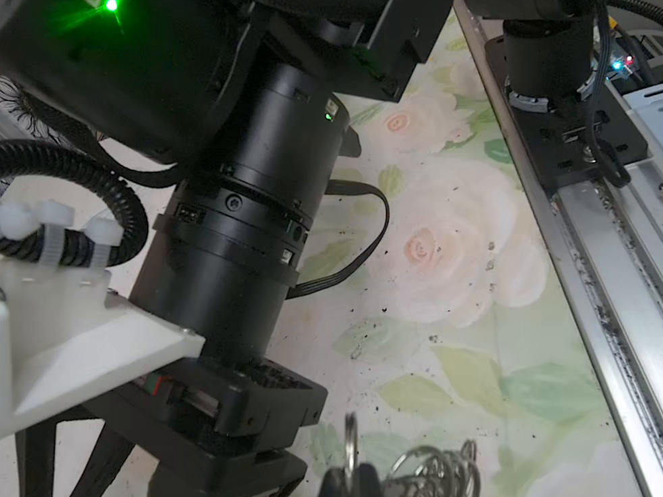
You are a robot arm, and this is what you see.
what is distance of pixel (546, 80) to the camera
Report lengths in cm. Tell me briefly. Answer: 34 centimeters, roughly.
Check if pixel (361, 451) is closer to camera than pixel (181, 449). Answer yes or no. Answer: No
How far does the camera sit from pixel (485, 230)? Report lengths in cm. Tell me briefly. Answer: Around 32 centimeters.
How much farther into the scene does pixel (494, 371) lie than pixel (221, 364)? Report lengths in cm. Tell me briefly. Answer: by 10 centimeters
